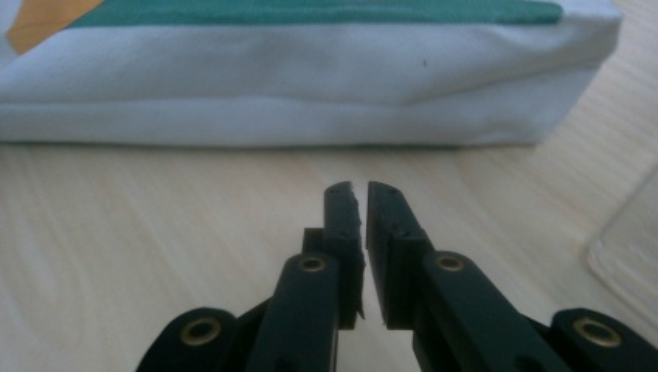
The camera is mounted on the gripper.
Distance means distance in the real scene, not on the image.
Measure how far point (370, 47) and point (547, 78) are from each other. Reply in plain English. I'd say 8.5 cm.
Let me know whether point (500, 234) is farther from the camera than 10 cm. Yep.
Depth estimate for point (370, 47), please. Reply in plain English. Somewhere near 14.1 cm.
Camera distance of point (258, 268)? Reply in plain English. 15.2 cm or so.
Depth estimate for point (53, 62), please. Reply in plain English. 15.1 cm, roughly.
